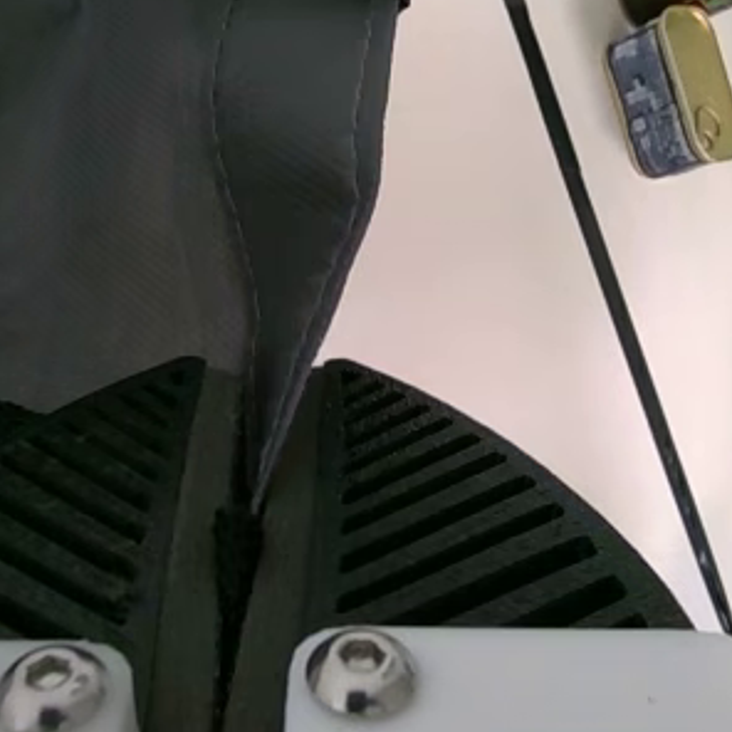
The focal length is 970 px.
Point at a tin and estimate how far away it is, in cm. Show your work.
Location: (663, 68)
Edge pixels: (651, 24), (695, 166)
Span in pixels = √((695 − 651)² + (166 − 24)²) = 149 px
Real span ≈ 9.0 cm
Distance from the camera = focal length × real span ÷ span in pixels = 970 × 9.0 ÷ 149 = 58.6 cm
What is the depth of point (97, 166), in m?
0.23
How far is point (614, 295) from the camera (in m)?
0.58
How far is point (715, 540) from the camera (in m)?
0.60
